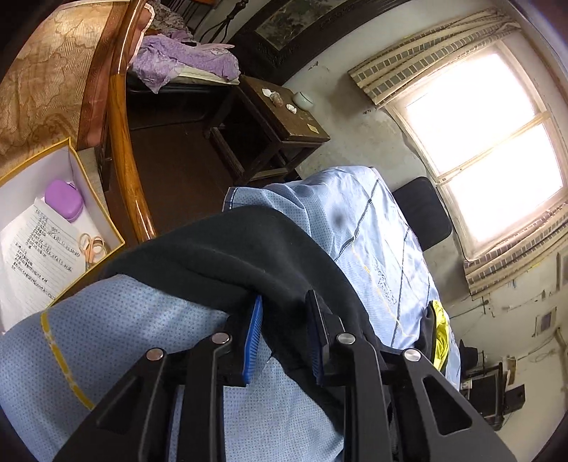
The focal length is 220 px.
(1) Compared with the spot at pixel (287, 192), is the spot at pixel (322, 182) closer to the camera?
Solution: No
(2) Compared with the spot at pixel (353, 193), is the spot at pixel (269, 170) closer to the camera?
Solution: No
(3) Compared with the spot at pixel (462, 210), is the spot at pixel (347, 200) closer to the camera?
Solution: Yes
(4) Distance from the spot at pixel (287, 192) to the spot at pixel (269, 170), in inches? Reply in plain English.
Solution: Approximately 45.1in.
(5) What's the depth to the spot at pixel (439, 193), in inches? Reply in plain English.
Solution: About 41.4in.
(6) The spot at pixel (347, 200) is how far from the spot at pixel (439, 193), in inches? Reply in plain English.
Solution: roughly 44.9in
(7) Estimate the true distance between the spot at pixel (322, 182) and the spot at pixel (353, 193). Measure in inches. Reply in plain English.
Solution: 3.2in
